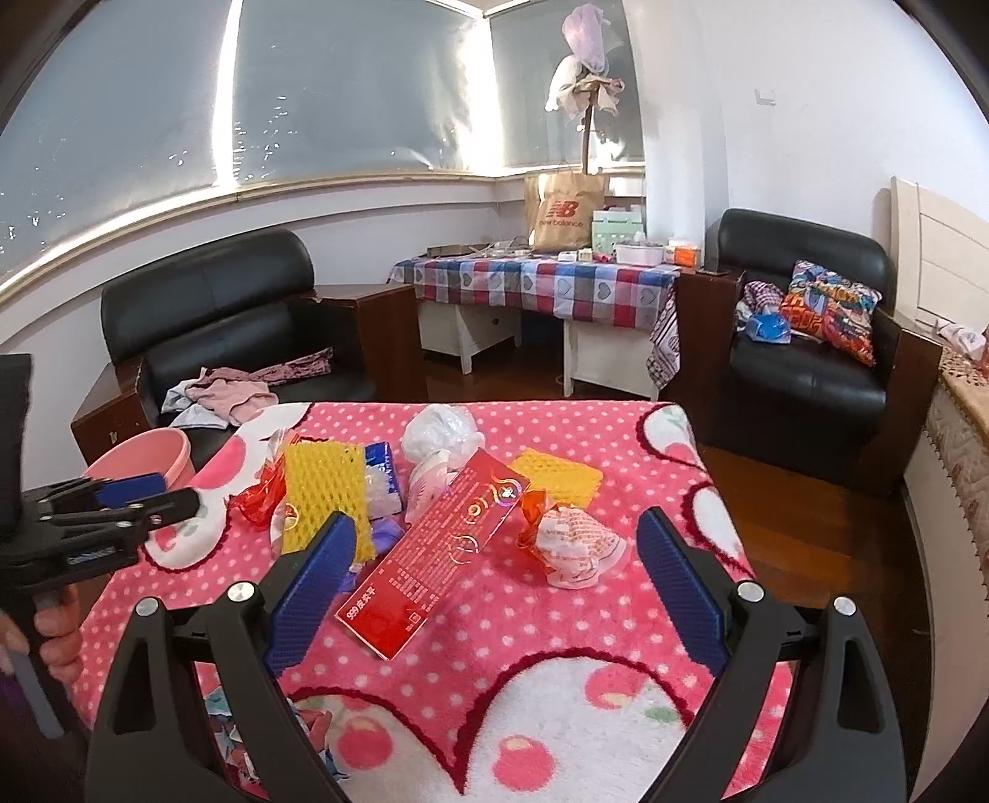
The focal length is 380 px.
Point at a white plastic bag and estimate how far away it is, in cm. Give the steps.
Position in the image: (448, 427)
Opposite edges: (404, 430), (484, 443)
Size in the image = sqrt((484 - 404)**2 + (443 - 430)**2) = 81 px
Physical size ~ 6.7 cm
Depth = focal length * physical size / size in the image = 380 * 6.7 / 81 = 31.4 cm
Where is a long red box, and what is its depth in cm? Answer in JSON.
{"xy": [389, 606], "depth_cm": 18.0}
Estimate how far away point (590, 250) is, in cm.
131.6
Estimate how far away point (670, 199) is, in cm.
136.9
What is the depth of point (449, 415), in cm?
31.3
